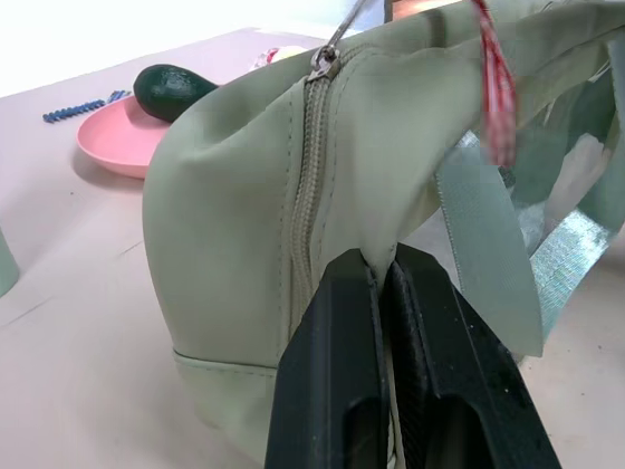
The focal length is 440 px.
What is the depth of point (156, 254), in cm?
12.9
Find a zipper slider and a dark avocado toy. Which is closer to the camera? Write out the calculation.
Zipper slider: at (324, 61), depth ≈ 10.6 cm
Dark avocado toy: at (171, 87), depth ≈ 42.9 cm
Compare the depths: 10.6 < 42.9
Closer to the camera: zipper slider
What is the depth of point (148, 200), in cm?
12.5
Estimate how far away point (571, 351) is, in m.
0.231
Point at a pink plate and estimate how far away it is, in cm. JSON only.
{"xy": [115, 139], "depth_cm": 42.7}
